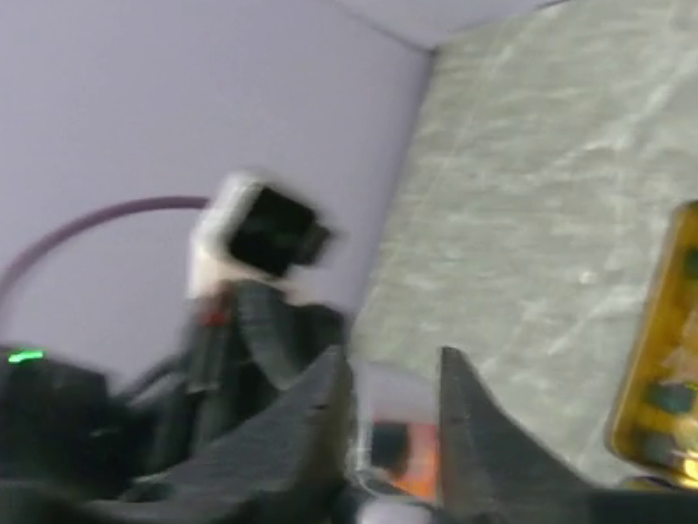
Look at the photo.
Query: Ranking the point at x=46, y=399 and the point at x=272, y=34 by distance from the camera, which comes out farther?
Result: point at x=272, y=34
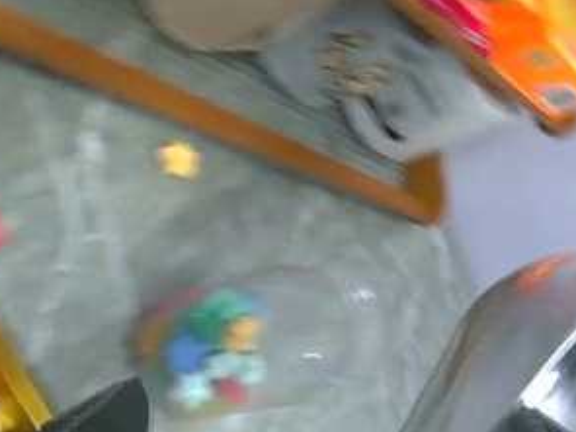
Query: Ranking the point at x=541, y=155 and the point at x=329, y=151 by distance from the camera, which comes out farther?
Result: point at x=541, y=155
